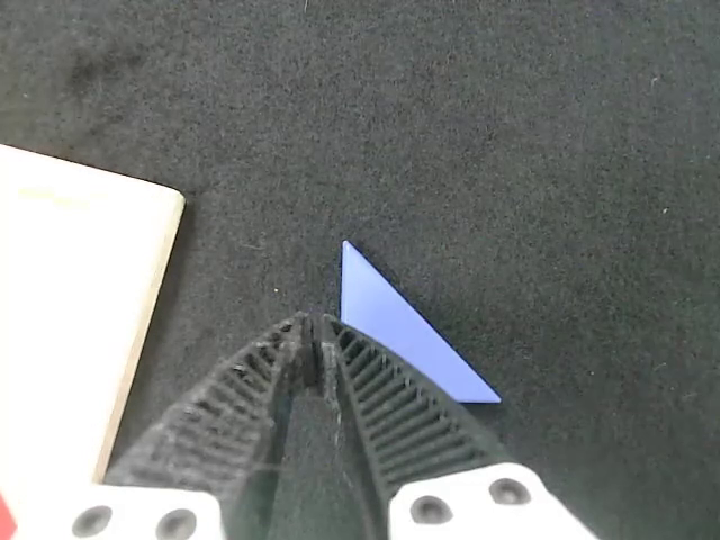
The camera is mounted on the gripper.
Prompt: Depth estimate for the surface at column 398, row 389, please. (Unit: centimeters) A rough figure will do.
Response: 10cm

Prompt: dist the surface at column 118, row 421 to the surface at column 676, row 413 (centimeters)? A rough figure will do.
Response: 17cm

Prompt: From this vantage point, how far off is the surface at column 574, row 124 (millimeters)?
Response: 176mm

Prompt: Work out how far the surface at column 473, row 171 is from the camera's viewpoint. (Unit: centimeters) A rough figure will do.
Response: 17cm

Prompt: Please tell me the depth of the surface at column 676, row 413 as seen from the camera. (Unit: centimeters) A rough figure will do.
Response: 16cm

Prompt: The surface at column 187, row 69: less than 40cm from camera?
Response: yes

